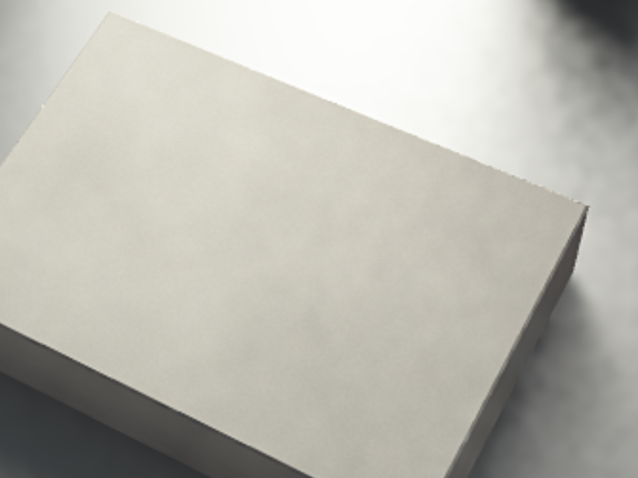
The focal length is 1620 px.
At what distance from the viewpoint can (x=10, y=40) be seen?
0.571 m

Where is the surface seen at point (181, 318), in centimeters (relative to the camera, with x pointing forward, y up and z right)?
(46.8, -2.3, -4.0)

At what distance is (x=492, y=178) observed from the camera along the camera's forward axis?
0.488 meters

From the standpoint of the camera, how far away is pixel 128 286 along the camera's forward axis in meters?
0.473

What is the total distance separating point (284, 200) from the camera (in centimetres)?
48.6

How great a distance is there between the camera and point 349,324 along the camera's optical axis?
1.527 ft

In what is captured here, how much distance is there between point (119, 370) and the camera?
0.460m

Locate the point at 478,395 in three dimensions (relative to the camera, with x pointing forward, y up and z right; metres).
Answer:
(0.454, -0.043, 0.044)

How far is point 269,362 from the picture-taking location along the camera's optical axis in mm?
460

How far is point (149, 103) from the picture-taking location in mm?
505

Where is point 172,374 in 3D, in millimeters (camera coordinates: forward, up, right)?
(459, -38, -42)

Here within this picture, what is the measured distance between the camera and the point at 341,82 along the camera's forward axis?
558 mm
